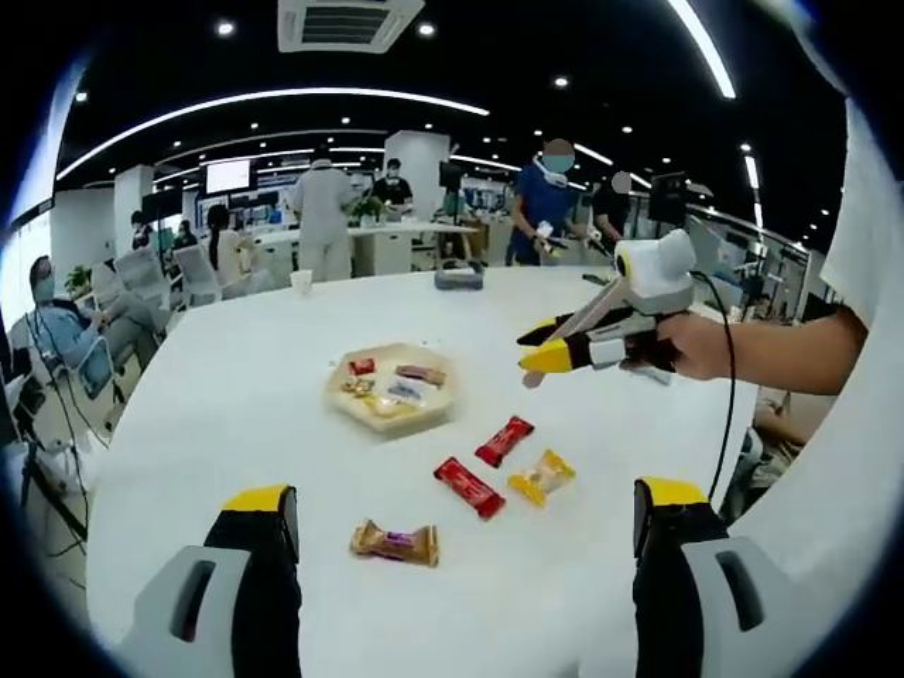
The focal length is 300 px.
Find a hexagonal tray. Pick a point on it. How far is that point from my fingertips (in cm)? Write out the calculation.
Where the fingertips would meet: pixel (454, 462), depth ≈ 12.4 cm
Hexagonal tray: pixel (390, 356), depth ≈ 53.5 cm
Forward = object depth - fingertip depth = 53.5 - 12.4 = 41.1 cm
Right of the fingertips ≈ -12.3 cm
Down from the fingertips ≈ -3.3 cm
Straight-line distance = √(forward² + right² + down²) = √(41.1² + (-12.3)² + (-3.3)²) = 43.0 cm
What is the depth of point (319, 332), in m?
0.634
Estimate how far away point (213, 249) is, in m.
1.471
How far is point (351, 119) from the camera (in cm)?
392.5
